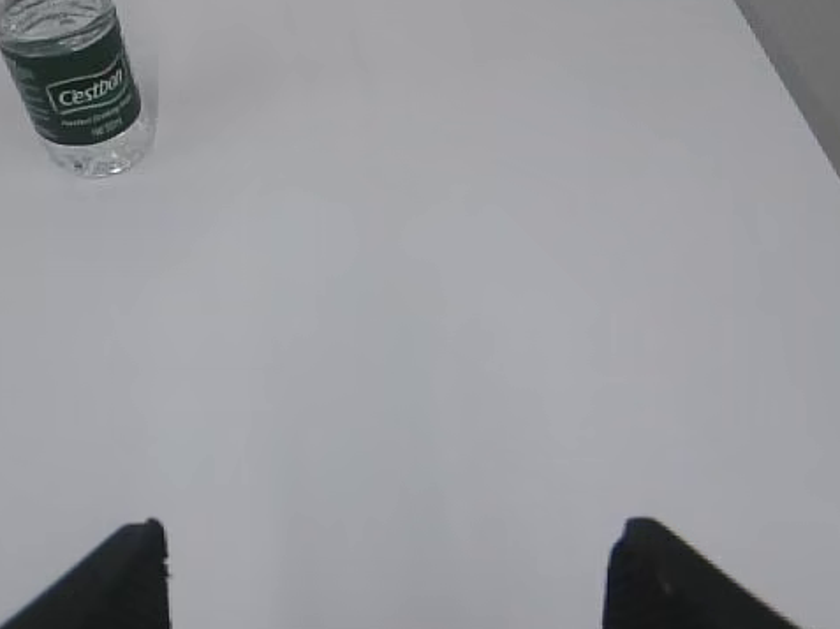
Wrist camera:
Figure out whether the bottle seen at (57, 30) lies left or right of the hand. Left
Where's the dark green label seen at (80, 96) relative to the claw, left or right? Left
From the fingertips, how far forward (along the gripper axis) is the dark green label seen at (80, 96)? Report lengths in cm. Approx. 35.2 cm
image from the wrist: is it up or down to get on the bottle seen at (57, 30) Up
how far forward along the approach axis is the bottle seen at (57, 30) relative to the finger tips
Report lengths in cm. Approx. 33.9 cm
